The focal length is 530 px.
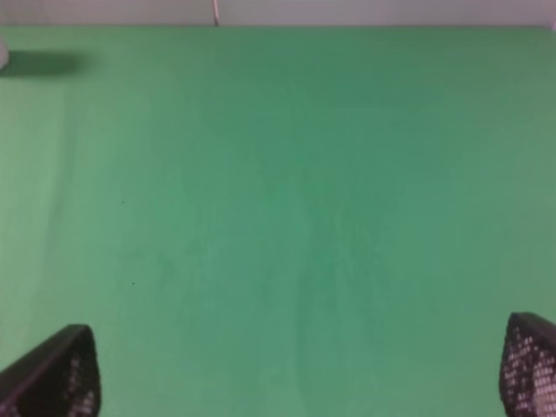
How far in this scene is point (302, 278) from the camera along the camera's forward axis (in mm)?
421

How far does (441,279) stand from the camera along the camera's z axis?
0.42 metres

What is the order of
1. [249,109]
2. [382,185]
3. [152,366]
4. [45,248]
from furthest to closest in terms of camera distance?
[249,109] > [382,185] > [45,248] > [152,366]

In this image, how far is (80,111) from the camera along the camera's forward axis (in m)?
0.55

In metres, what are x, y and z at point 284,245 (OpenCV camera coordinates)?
(0.004, 0.030, 0.443)

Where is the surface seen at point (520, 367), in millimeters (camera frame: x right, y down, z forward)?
(46, 30, 101)

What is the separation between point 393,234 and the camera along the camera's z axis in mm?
453

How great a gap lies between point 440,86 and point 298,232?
0.868 ft

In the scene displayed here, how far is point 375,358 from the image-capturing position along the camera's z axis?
379mm

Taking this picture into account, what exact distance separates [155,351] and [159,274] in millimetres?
66

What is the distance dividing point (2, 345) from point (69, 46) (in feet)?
1.25

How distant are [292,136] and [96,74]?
0.24 meters

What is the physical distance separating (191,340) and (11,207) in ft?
0.69

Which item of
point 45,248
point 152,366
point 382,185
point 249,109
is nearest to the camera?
point 152,366

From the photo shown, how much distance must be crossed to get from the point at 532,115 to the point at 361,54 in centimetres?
20.1

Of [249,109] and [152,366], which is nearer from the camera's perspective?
[152,366]

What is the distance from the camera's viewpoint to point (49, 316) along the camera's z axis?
1.300 ft

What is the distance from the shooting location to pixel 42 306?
401mm

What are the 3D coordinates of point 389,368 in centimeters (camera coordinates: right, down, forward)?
(7.7, 11.2, 37.4)

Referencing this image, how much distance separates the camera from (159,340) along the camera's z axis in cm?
38.5

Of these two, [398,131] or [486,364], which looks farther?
[398,131]

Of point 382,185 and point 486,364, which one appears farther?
point 382,185

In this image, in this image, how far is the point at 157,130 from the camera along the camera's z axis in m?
0.54
